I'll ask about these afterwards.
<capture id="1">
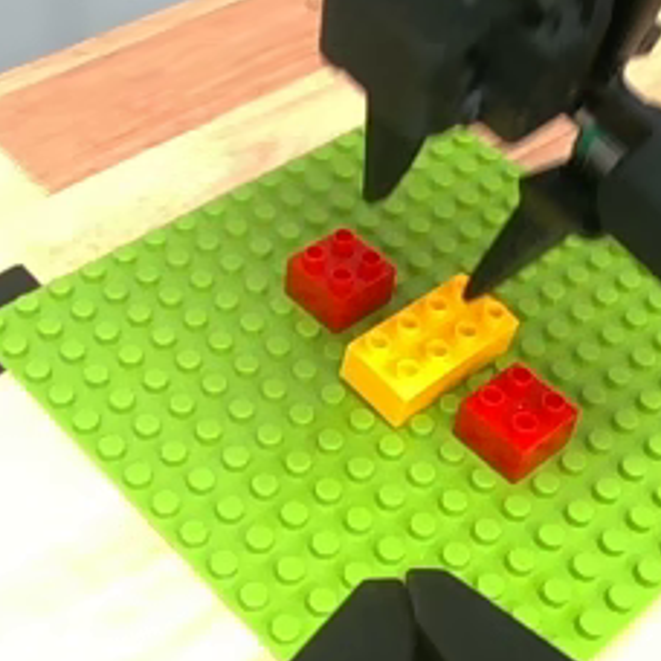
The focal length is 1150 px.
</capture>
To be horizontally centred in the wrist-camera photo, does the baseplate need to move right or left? right
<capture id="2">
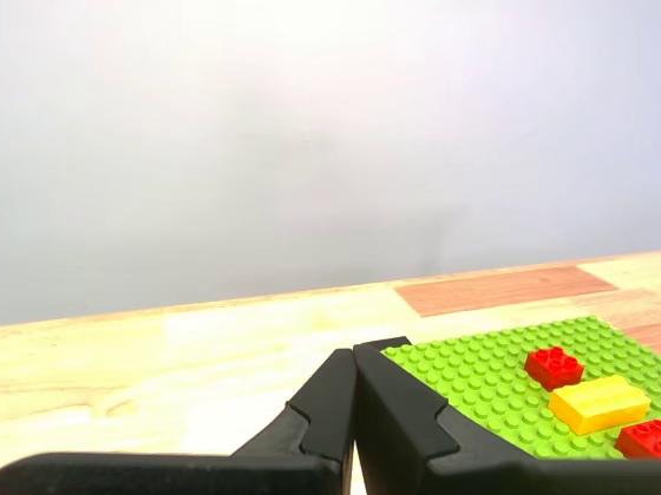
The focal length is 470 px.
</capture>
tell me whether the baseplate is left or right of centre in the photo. right
